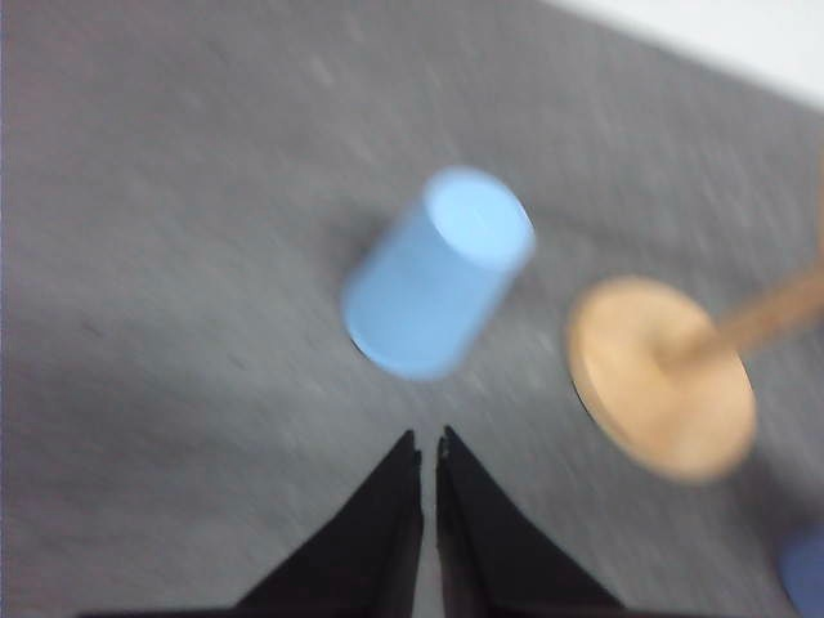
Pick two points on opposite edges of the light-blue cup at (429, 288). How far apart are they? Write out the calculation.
Actual size ≈ 12.8 cm
Edges: (371, 358), (511, 191)
Size in pixels = √((511 - 371)² + (358 - 191)²) = 218 px
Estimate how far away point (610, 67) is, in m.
0.641
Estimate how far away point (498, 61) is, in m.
0.569
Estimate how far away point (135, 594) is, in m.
0.254
